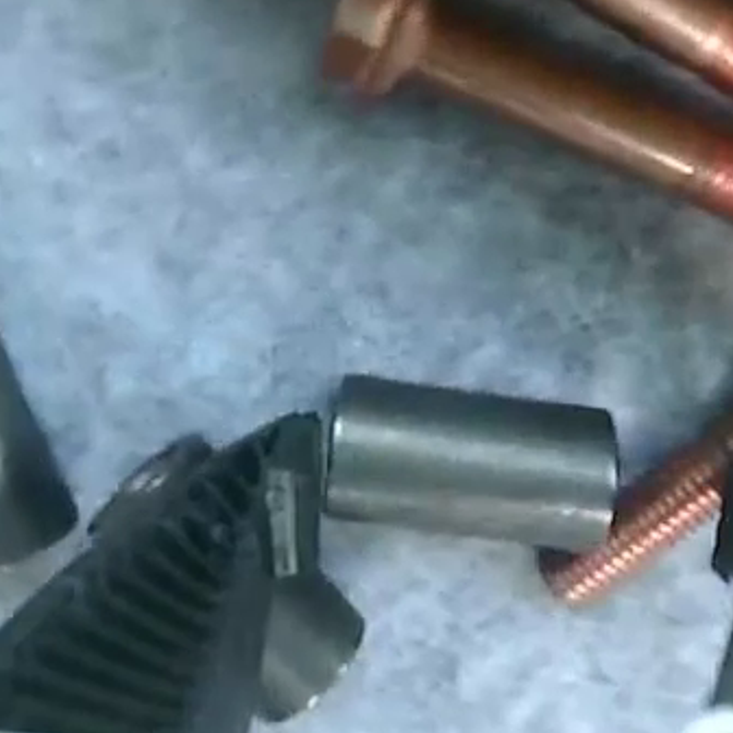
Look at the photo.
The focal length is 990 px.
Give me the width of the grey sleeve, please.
1.6 cm
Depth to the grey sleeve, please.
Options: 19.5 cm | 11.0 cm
11.0 cm
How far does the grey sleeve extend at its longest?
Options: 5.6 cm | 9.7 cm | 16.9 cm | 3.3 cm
3.3 cm
